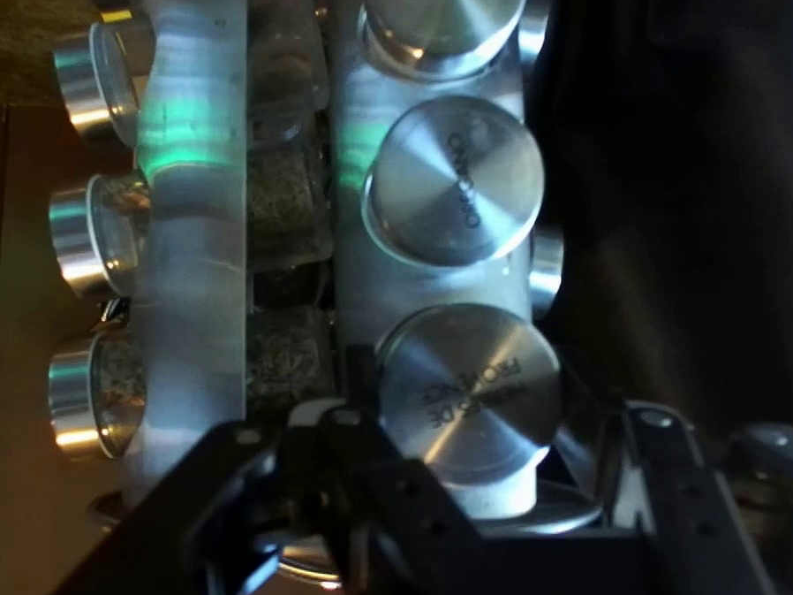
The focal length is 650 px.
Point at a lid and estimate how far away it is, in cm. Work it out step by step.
Pixel: (455, 179)
Edges: (369, 172), (543, 191)
Span in pixels = √((543 − 369)² + (191 − 172)²) = 175 px
Actual span ≈ 4.6 cm
Distance from the camera = focal length × actual span ÷ span in pixels = 650 × 4.6 ÷ 175 = 17.1 cm
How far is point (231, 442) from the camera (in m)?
0.114
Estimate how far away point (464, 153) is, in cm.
16.8
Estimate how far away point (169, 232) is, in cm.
19.5
